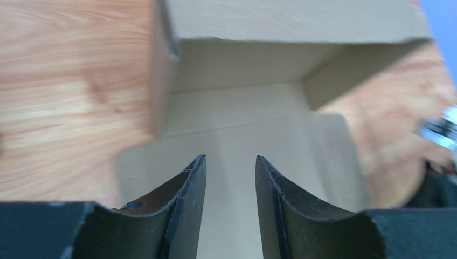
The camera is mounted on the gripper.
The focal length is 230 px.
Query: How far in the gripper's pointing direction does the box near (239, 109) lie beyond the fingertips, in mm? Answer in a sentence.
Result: The box near (239, 109) lies ahead of the gripper tips, along the gripper axis, by 162 millimeters.
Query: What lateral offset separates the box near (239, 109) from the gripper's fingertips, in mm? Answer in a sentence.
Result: The off-center distance of the box near (239, 109) from the gripper centerline is 10 millimeters right.
